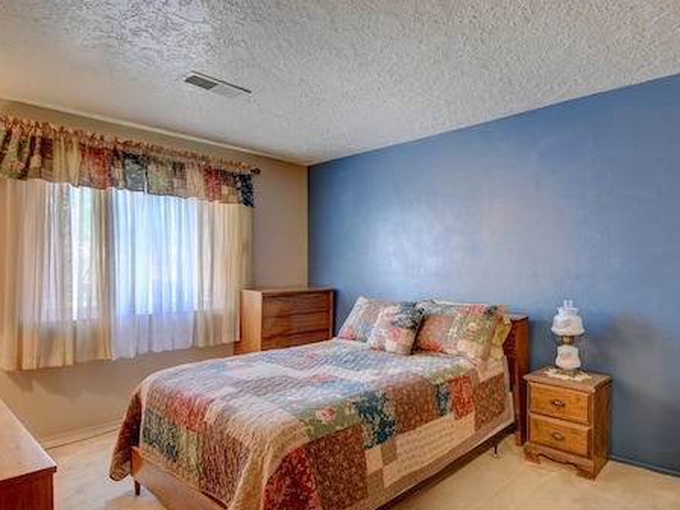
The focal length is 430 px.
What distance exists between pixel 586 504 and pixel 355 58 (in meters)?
2.78

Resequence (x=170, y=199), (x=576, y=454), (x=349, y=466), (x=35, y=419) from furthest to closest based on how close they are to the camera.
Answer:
(x=170, y=199), (x=35, y=419), (x=576, y=454), (x=349, y=466)

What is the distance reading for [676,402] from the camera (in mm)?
2394

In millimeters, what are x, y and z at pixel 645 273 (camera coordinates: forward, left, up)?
(2549, -1994, -123)

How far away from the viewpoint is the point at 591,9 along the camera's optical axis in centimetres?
186

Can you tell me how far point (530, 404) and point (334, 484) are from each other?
1.55 metres

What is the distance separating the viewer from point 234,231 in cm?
441

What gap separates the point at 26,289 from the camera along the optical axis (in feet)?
11.0

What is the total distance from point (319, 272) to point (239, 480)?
331 cm

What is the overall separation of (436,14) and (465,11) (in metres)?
0.13

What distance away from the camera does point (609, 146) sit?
2.74 metres

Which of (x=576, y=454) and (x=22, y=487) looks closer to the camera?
(x=22, y=487)

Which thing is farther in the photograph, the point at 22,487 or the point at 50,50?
the point at 50,50

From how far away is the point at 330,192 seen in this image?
492 centimetres

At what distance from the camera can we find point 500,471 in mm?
2573

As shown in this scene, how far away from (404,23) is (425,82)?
0.70 metres

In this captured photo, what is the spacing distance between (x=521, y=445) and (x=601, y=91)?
2539 mm

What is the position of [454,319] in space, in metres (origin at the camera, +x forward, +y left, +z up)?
(3.04, -0.85, -0.47)

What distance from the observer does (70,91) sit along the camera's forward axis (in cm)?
319

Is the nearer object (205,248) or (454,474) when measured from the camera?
(454,474)

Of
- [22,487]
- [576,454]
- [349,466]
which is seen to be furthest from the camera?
[576,454]

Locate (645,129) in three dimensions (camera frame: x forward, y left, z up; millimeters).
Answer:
(2572, -1998, 818)

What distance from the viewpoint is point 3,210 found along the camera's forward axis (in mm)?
3372
